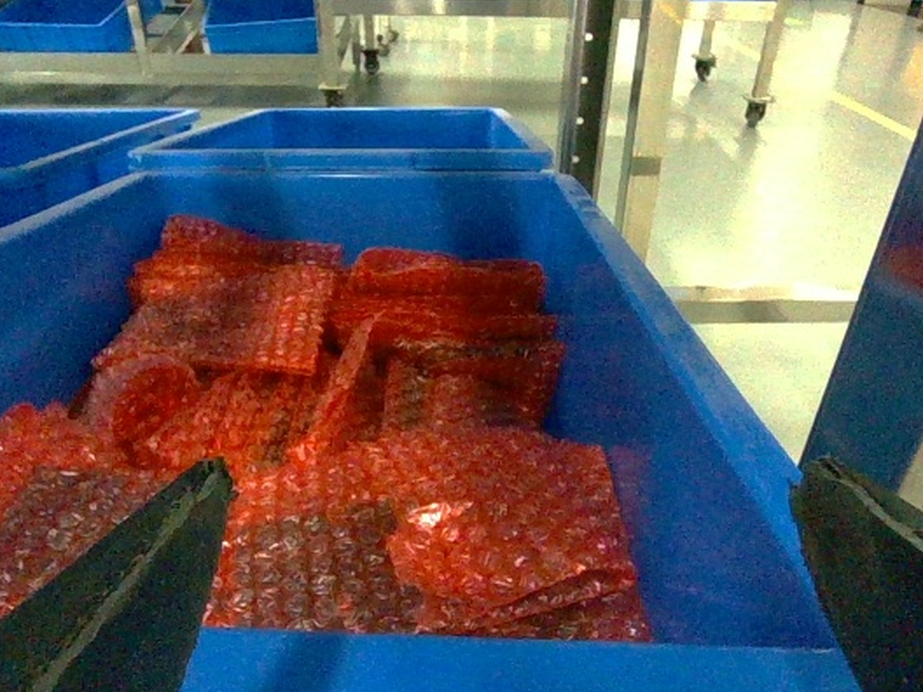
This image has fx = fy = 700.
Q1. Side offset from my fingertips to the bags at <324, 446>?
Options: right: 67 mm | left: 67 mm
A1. left: 67 mm

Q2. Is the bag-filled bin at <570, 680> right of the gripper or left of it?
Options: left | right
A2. right

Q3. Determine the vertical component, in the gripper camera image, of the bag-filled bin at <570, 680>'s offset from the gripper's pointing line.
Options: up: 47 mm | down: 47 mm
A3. down: 47 mm

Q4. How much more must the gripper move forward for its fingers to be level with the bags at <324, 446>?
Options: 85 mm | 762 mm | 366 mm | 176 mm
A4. 176 mm

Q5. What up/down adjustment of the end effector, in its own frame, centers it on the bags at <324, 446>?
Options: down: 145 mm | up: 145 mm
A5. down: 145 mm

